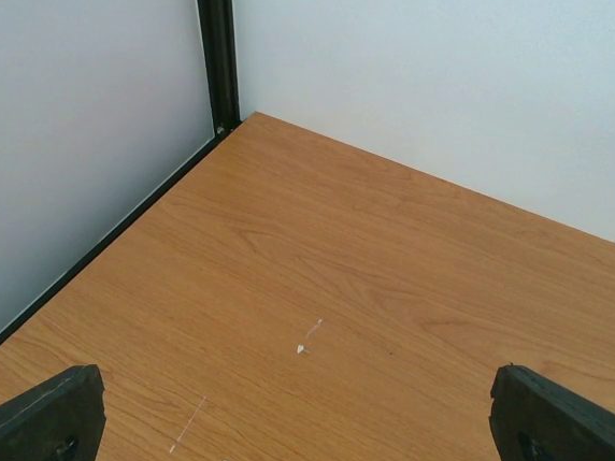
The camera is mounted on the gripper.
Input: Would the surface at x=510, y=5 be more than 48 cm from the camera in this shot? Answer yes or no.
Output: no
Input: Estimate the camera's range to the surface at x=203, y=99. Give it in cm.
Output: 57.1 cm from the camera.
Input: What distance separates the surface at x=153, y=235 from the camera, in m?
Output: Roughly 0.434 m from the viewpoint.
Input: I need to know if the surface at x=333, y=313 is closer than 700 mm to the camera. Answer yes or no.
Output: yes
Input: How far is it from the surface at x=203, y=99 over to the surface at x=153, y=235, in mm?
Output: My estimate is 231 mm.
